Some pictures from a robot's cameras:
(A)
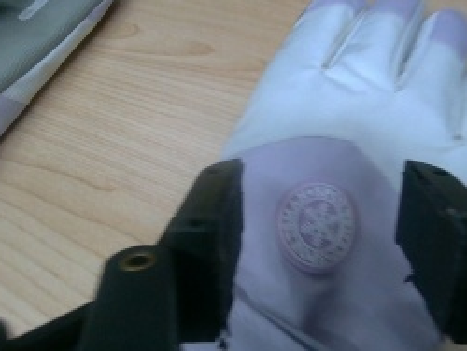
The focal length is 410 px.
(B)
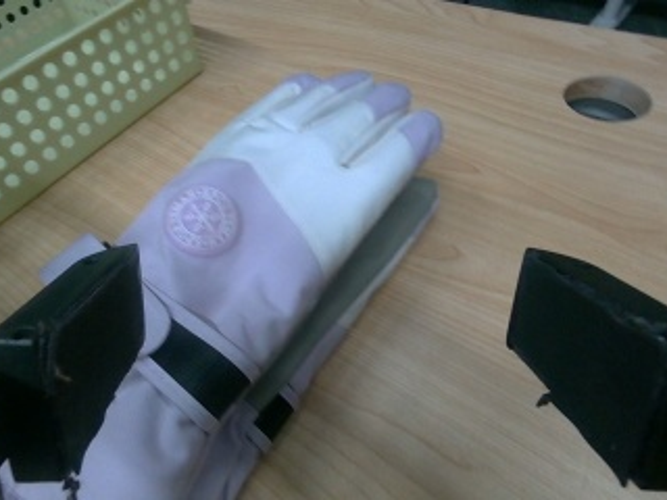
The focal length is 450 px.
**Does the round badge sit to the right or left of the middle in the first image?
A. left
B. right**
B

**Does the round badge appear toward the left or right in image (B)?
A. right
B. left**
B

